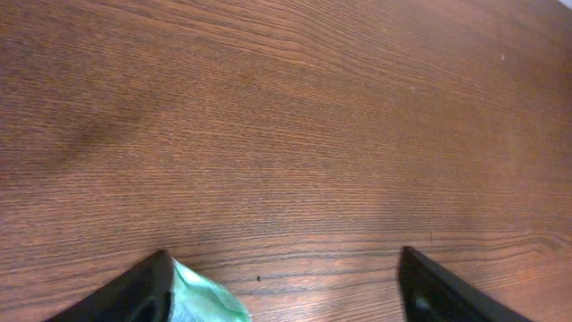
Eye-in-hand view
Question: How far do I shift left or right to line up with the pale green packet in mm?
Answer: My estimate is 41 mm left.

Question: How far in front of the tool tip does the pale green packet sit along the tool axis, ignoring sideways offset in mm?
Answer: 27 mm more.

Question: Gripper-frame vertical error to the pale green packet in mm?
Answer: Estimate: 54 mm down.

